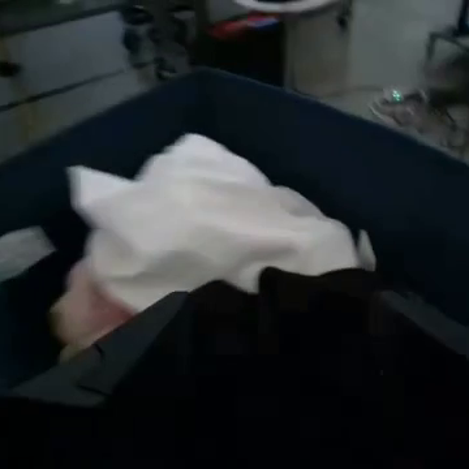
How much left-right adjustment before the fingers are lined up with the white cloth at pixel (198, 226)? left by 3.6 cm
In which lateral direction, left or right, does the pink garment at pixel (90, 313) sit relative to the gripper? left
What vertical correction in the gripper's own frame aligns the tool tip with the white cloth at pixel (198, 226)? down by 2.8 cm
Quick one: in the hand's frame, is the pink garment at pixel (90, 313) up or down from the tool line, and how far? down by 9.1 cm
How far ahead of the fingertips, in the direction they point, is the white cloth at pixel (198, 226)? 14.5 cm
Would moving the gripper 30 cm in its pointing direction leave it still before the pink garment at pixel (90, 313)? no
